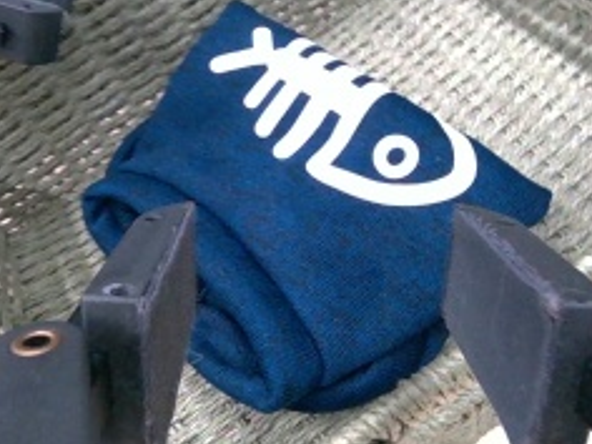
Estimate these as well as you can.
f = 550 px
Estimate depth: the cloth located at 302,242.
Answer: around 9.5 inches
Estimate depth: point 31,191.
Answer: around 13.3 inches
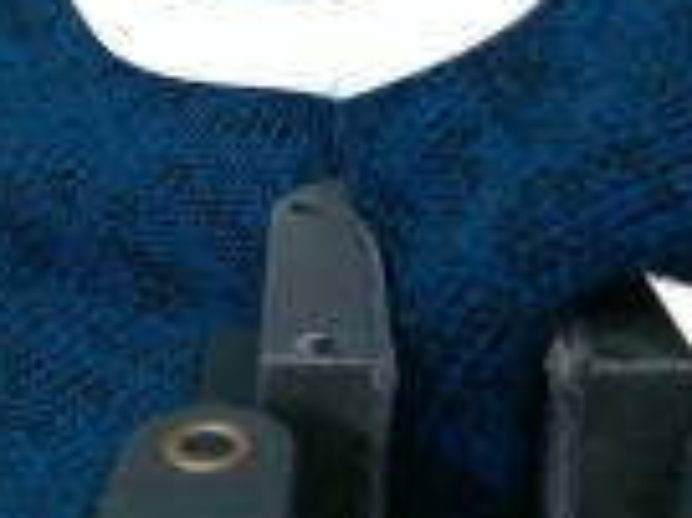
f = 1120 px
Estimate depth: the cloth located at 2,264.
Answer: around 5.8 inches
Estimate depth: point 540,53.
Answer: around 3.4 inches
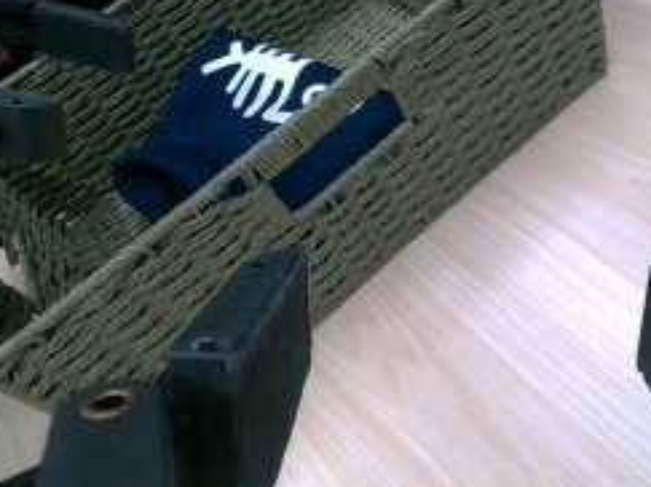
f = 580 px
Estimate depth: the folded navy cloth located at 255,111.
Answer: around 16.8 inches
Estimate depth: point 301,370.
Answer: around 3.7 inches
